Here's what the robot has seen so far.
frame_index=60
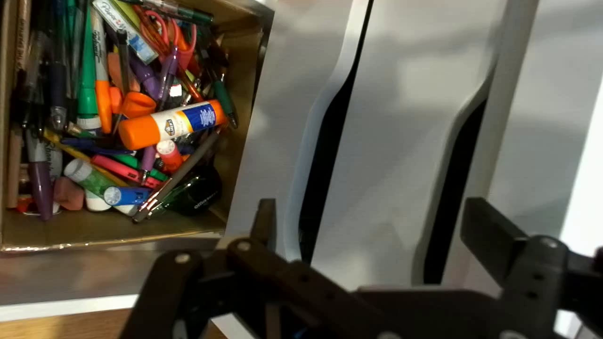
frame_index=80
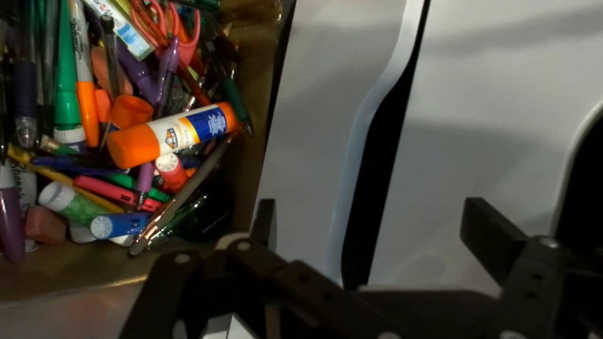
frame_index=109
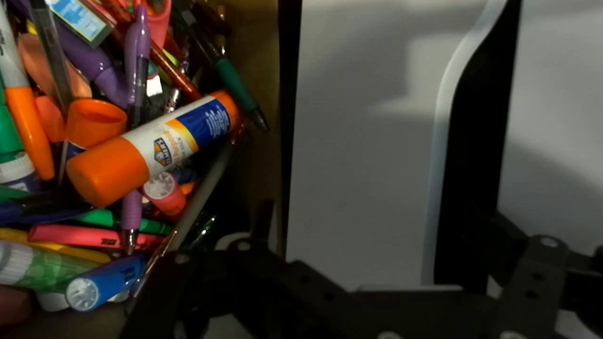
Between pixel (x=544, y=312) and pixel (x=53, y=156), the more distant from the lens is pixel (x=53, y=156).
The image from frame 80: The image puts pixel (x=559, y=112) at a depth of 150 mm.
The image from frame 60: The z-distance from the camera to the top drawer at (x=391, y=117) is 239 mm.
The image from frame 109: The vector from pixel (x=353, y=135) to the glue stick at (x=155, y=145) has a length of 102 mm.
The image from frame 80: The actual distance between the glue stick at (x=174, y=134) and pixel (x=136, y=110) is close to 36 mm.
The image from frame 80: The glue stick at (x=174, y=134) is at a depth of 258 mm.
